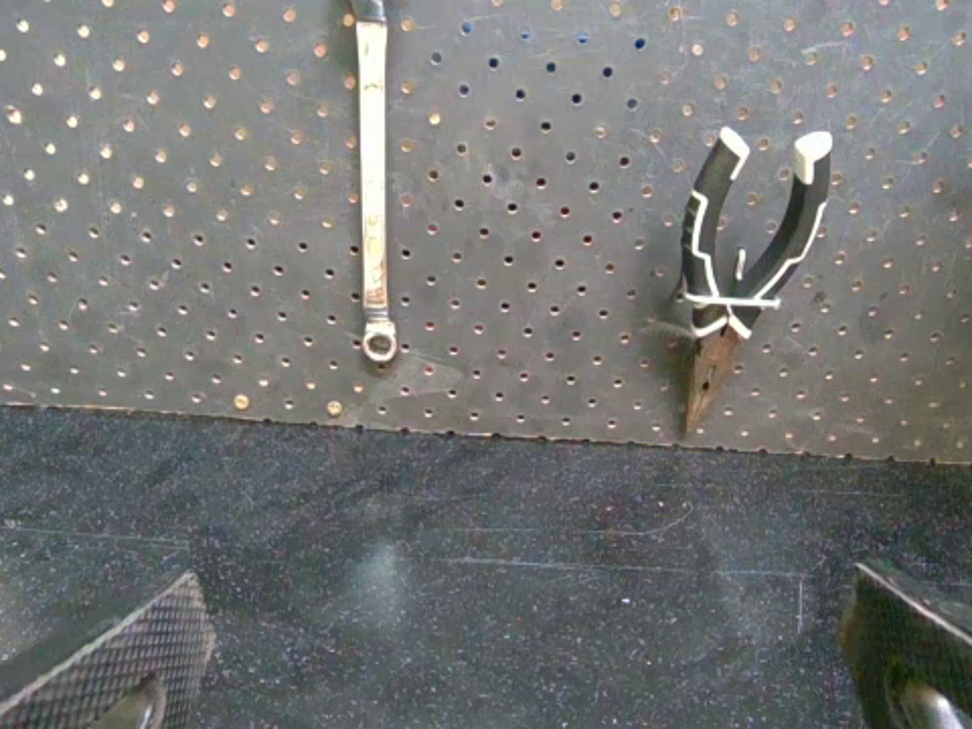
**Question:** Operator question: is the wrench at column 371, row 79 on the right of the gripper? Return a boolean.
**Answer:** false

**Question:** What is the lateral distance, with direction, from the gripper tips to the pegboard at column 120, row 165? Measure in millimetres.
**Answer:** left 203 mm

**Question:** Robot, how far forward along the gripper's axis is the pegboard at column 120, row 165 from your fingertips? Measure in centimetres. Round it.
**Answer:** 24 cm

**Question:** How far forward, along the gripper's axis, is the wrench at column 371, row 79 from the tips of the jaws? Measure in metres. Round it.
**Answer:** 0.24 m

